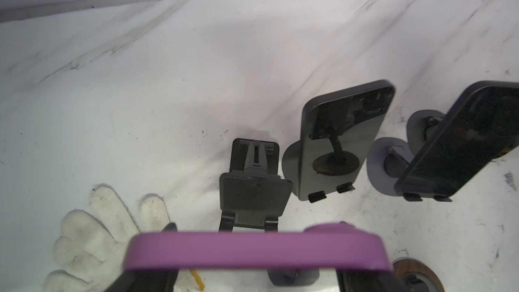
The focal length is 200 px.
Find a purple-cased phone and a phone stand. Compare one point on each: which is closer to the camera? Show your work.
Purple-cased phone: pixel (339, 246), depth ≈ 5.0 cm
Phone stand: pixel (391, 153), depth ≈ 30.5 cm
Depths: 5.0 < 30.5
Closer to the camera: purple-cased phone
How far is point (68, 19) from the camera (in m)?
0.322
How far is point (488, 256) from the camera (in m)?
0.296
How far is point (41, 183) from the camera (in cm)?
28.2
